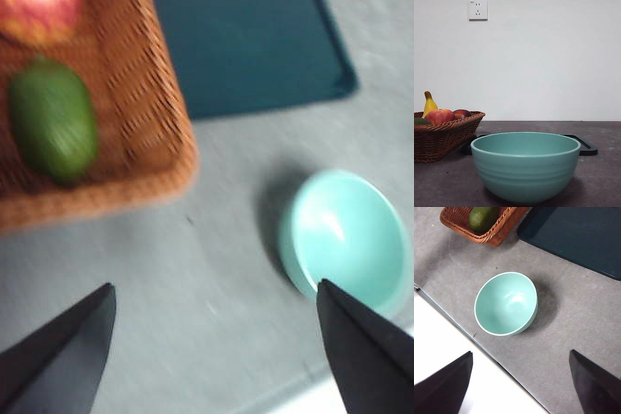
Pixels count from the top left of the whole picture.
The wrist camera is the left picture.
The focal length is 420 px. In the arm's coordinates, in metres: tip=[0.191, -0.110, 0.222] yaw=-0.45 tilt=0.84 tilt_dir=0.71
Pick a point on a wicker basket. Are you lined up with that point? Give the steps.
Wicker basket: pixel (157, 109)
Going straight down, the gripper lands at: (102, 337)
Offset right in the image ~ 0.015 m
Offset up in the image ~ 0.157 m
Image right, in the arm's axes = (cos(yaw), sin(yaw)) = (cos(-0.45), sin(-0.45)) = (0.900, -0.435)
Image up, in the arm's axes = (-sin(yaw), cos(yaw)) = (0.435, 0.900)
Move = offset right * image right + offset up * image up = 0.015 * (0.900, -0.435) + 0.157 * (0.435, 0.900) = (0.082, 0.135) m
Target = tip + move = (0.191, -0.110) + (0.082, 0.135) = (0.273, 0.025) m
Length of the move = sqrt(0.082**2 + 0.135**2) = 0.158 m
Lined up (within 0.02 m)? 0.158 >= 0.02, so no
